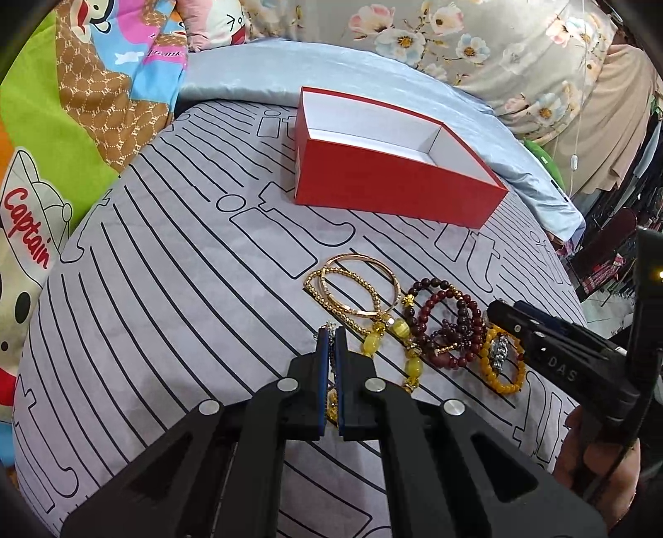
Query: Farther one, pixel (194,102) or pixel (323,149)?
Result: Pixel (194,102).
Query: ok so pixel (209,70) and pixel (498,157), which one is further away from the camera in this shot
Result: Pixel (498,157).
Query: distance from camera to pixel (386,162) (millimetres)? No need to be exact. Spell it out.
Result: One hundred ninety-four millimetres.
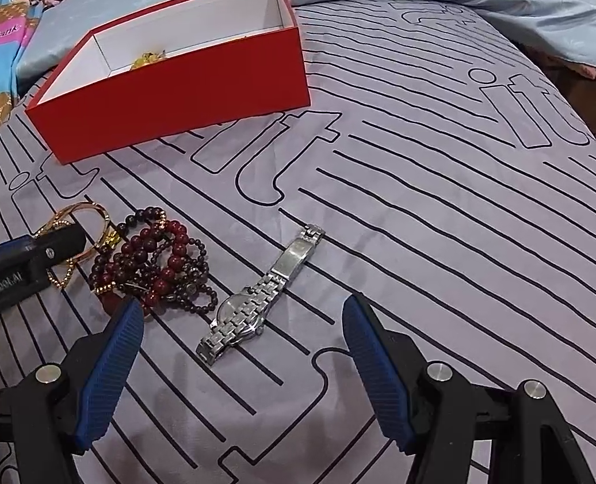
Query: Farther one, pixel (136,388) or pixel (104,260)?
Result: Pixel (104,260).
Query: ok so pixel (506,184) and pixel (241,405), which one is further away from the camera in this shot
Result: Pixel (506,184).
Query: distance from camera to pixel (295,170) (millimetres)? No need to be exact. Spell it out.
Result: Two hundred twenty-five millimetres.
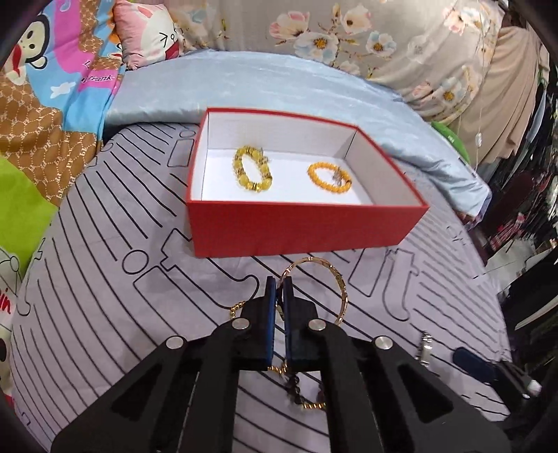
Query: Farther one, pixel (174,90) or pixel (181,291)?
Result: Pixel (174,90).
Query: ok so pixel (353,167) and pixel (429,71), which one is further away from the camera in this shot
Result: Pixel (429,71).
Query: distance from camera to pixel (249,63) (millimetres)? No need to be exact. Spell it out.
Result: Six hundred sixty-one millimetres.
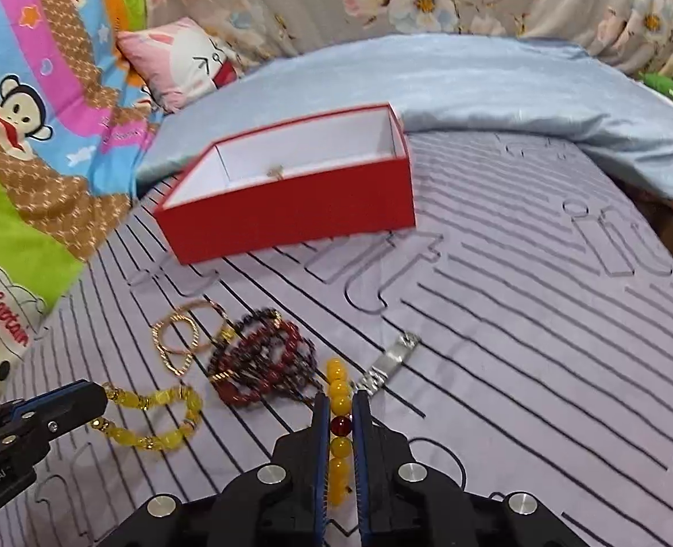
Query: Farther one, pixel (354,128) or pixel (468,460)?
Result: Pixel (354,128).
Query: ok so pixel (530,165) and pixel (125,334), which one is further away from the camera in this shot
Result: Pixel (530,165).
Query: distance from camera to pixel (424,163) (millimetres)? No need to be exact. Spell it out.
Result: Three hundred eighty-seven millimetres.
